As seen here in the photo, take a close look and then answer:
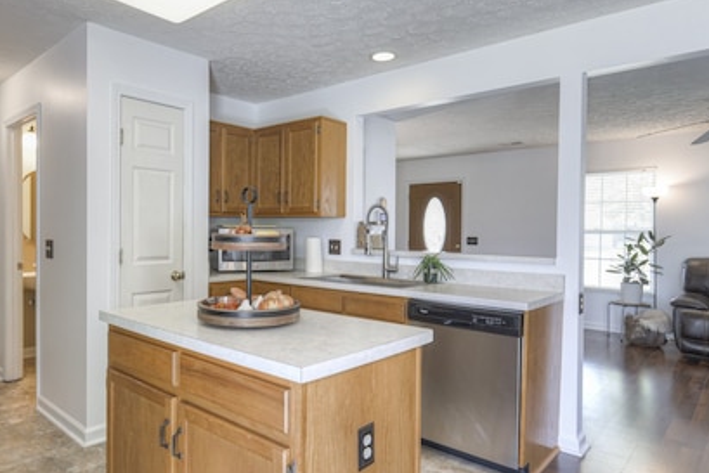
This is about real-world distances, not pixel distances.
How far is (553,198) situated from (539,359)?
181 inches

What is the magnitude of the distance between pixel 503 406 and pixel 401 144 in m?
4.53

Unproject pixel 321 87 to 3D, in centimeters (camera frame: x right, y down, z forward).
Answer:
(-30, -124, 419)

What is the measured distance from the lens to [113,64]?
9.22 ft

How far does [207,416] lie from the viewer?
148cm

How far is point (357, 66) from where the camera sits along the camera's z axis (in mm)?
3680

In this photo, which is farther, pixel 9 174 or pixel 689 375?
pixel 689 375

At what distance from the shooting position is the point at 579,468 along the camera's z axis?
290 cm

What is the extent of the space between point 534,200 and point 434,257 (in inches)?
164

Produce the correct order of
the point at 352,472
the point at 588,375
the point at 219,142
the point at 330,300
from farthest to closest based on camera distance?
the point at 588,375, the point at 219,142, the point at 330,300, the point at 352,472

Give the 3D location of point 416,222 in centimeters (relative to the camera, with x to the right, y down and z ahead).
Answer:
(91, -22, 811)

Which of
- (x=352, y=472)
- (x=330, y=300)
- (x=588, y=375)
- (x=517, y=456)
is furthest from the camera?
(x=588, y=375)

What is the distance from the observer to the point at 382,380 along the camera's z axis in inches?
60.8

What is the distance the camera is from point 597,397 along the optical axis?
4.11m

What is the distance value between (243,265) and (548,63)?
2418mm

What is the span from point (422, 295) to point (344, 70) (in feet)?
5.93

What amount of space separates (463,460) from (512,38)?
8.11 ft

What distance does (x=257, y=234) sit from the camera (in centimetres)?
168

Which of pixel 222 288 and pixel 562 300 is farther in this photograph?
pixel 222 288

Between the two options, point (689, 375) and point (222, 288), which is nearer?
point (222, 288)

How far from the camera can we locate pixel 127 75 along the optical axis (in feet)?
9.48

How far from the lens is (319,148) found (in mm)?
3887

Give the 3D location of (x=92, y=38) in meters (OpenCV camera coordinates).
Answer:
(-1.51, -1.14, 2.70)
